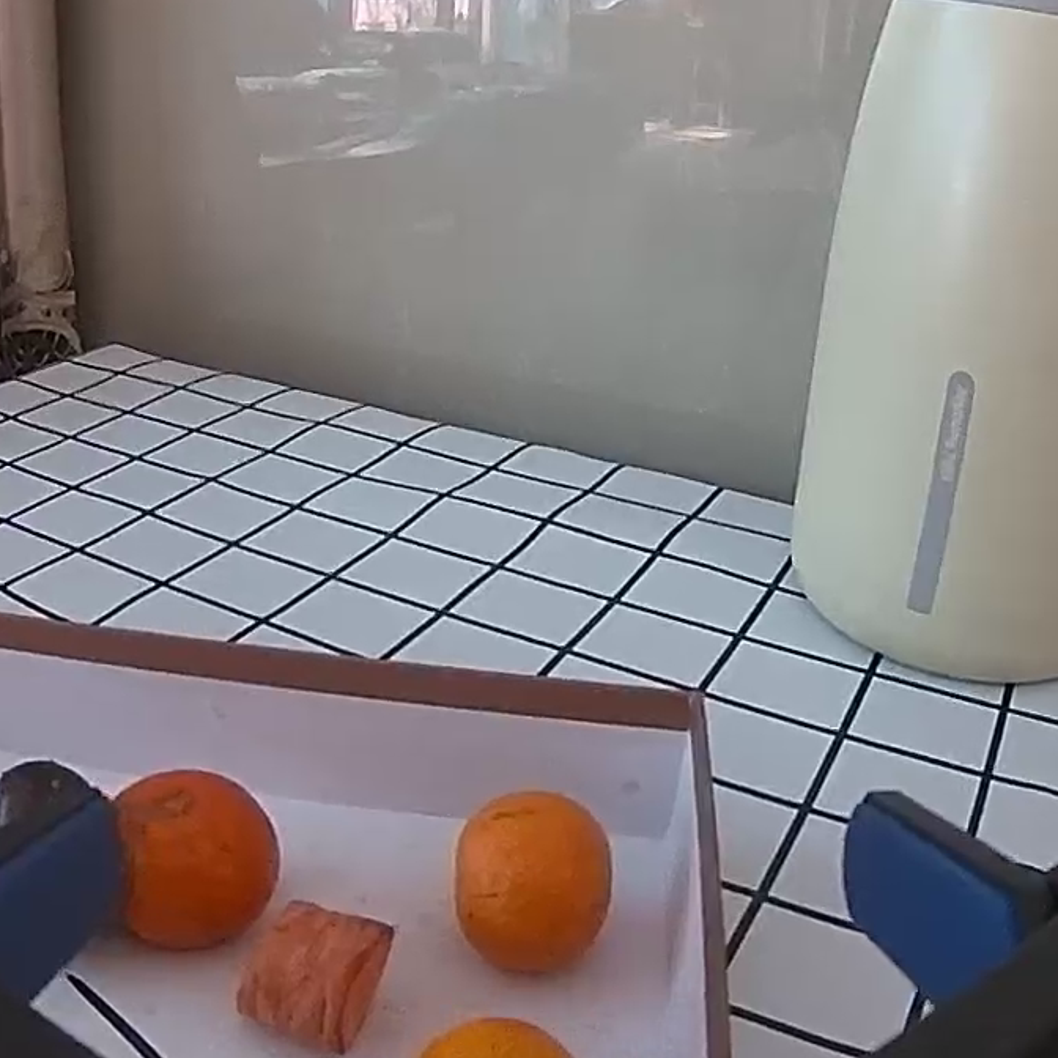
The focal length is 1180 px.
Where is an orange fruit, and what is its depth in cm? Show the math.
Location: (528, 858)
Edges: (532, 791), (532, 972)
Apparent size = 972 - 791 = 181 px
Physical size ≈ 3.9 cm
Distance = focal length · physical size / apparent size = 1180 · 3.9 / 181 = 25.4 cm
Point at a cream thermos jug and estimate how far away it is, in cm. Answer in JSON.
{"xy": [1017, 247], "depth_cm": 31.5}
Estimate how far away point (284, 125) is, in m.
0.60
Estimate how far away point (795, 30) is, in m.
0.46
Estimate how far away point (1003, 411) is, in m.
0.33
